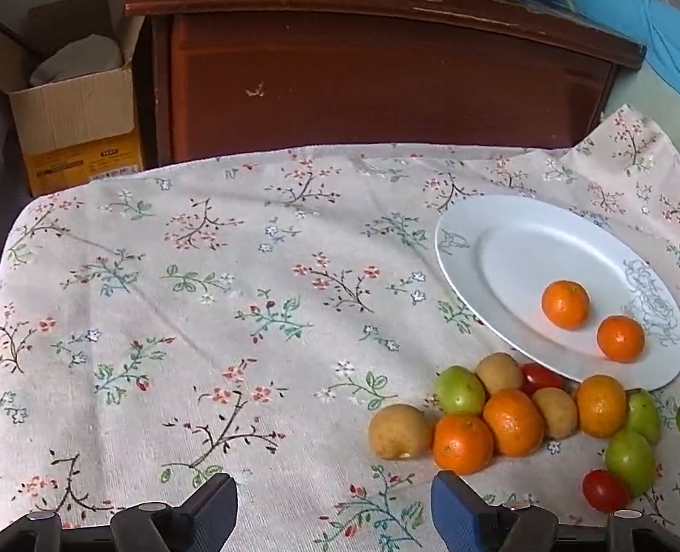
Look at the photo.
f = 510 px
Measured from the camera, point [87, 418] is 21.8 centimeters away.
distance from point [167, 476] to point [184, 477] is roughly 0.8 centimeters
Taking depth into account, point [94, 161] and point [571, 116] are 50.3 centimeters apart.
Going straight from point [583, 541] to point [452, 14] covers 38.7 centimeters.
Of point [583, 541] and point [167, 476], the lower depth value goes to point [583, 541].
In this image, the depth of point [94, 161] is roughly 48.7 centimeters.
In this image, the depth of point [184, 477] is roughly 20.5 centimeters.
